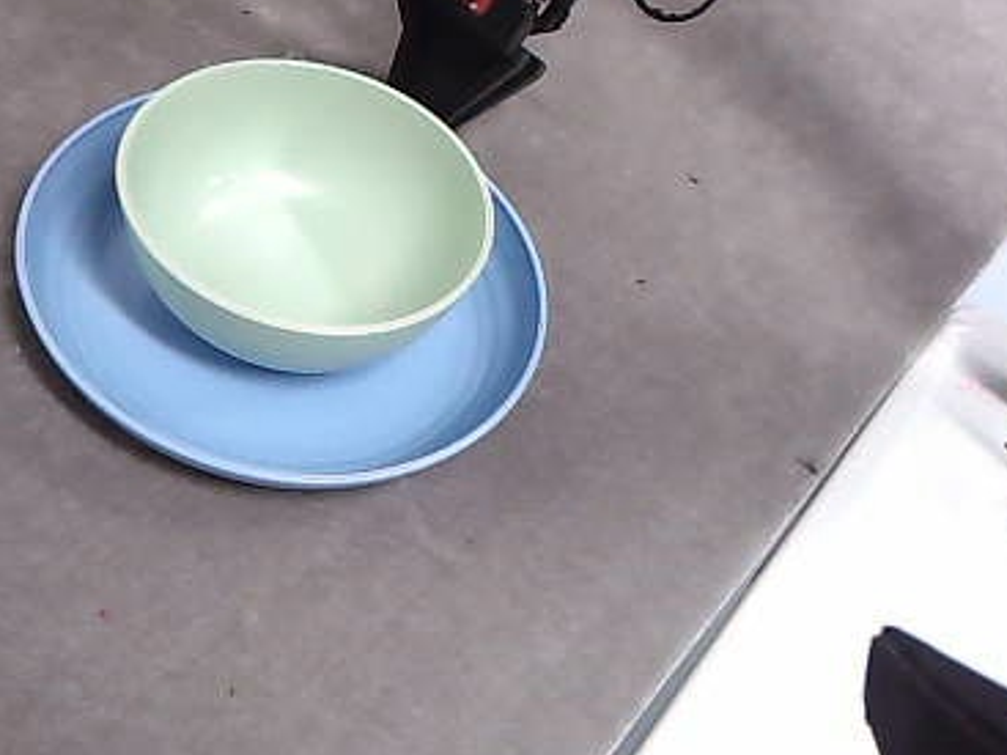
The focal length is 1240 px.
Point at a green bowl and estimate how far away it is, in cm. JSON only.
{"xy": [308, 215], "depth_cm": 50.2}
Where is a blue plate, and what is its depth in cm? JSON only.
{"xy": [240, 421], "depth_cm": 43.7}
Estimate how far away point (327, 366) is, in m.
0.442
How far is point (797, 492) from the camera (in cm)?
48.4
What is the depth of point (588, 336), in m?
0.512
